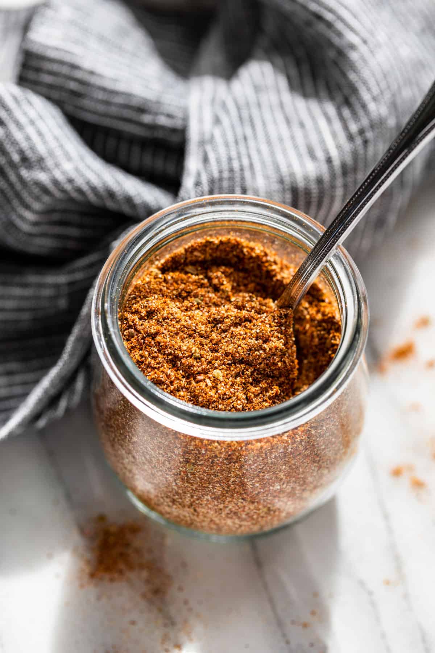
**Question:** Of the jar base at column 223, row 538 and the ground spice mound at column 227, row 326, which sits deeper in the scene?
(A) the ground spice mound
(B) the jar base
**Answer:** (B) the jar base

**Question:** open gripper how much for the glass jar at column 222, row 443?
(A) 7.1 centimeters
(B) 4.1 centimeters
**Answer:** (A) 7.1 centimeters

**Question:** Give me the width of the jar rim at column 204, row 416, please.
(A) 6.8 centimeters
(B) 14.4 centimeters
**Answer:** (A) 6.8 centimeters

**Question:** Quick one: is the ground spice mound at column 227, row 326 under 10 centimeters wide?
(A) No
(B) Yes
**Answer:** (B) Yes

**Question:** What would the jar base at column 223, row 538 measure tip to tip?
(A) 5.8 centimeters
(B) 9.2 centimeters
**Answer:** (A) 5.8 centimeters

